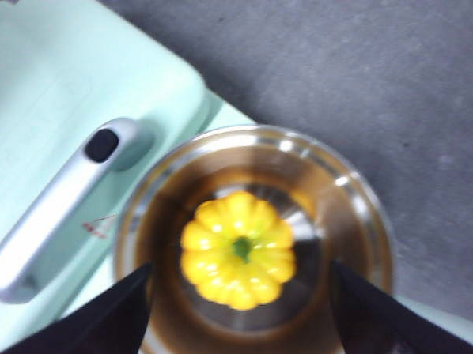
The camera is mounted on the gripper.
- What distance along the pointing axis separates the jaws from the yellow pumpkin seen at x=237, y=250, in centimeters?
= 9.5
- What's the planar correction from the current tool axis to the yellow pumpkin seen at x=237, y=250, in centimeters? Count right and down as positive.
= [-0.2, 4.8]
